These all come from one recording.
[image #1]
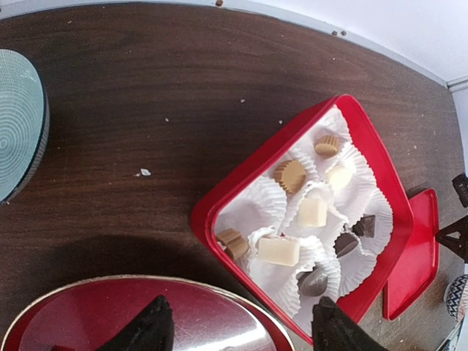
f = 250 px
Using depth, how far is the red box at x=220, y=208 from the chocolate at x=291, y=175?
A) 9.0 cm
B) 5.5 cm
A
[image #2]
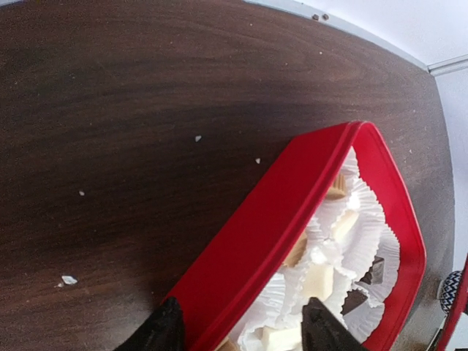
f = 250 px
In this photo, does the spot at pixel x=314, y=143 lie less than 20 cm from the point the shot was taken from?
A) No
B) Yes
B
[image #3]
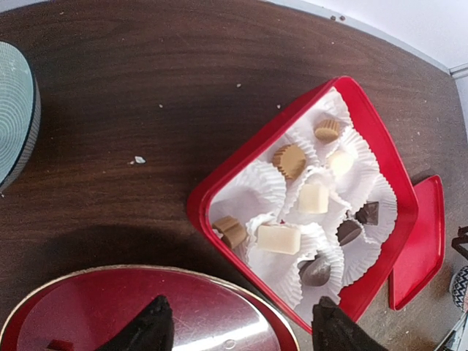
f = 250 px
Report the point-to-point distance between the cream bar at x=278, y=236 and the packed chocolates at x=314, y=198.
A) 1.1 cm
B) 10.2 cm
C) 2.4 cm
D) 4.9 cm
D
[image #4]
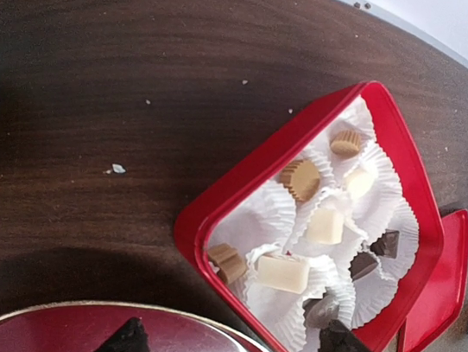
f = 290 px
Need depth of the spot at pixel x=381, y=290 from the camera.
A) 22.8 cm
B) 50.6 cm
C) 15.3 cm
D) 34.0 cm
A
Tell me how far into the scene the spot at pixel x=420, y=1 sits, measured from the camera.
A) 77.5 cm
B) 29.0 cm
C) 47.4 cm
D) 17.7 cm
B
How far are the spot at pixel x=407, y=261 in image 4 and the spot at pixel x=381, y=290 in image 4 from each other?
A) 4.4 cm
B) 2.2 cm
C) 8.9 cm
A
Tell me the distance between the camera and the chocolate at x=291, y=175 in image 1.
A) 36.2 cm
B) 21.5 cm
B
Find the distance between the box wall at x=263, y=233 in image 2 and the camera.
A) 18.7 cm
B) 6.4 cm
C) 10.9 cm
C
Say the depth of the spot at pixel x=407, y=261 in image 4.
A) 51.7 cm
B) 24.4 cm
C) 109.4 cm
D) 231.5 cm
B
